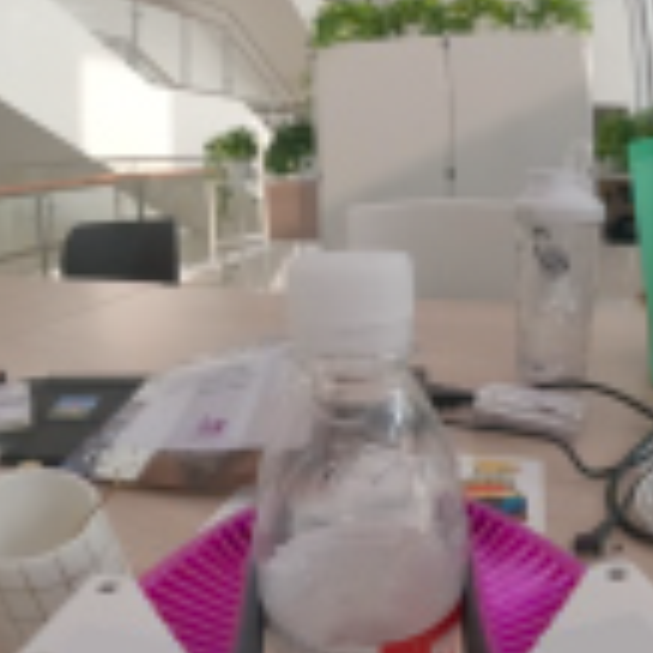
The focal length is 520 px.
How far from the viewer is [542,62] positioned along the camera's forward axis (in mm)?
2265

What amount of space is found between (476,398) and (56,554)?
36.0 centimetres

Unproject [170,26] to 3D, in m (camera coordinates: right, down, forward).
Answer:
(-1.634, -2.986, 4.499)

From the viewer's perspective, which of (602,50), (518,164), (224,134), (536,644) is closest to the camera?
(536,644)

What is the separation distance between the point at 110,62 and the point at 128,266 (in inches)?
127.45

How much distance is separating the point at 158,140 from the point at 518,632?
16.073 ft

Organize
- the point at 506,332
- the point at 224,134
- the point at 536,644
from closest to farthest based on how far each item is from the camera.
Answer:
the point at 536,644, the point at 506,332, the point at 224,134

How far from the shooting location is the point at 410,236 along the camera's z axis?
92.0 centimetres

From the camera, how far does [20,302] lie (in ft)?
3.132

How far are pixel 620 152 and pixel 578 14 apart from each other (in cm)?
78.1

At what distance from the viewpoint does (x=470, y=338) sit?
637mm

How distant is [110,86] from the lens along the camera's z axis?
147.83 inches

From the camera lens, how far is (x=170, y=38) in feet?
14.847

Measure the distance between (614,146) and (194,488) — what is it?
8.828 feet

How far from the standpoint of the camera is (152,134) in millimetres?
4295

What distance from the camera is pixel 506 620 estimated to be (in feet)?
0.277

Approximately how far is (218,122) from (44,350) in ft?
16.755

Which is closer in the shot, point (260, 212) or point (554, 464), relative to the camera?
point (554, 464)

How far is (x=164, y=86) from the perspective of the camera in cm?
451.0

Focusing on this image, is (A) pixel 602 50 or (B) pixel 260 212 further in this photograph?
(A) pixel 602 50

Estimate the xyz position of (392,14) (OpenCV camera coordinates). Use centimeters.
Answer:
(34.6, -173.9, 254.4)

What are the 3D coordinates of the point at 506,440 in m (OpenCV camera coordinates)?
(0.140, 0.091, 0.390)

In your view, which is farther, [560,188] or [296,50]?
[296,50]
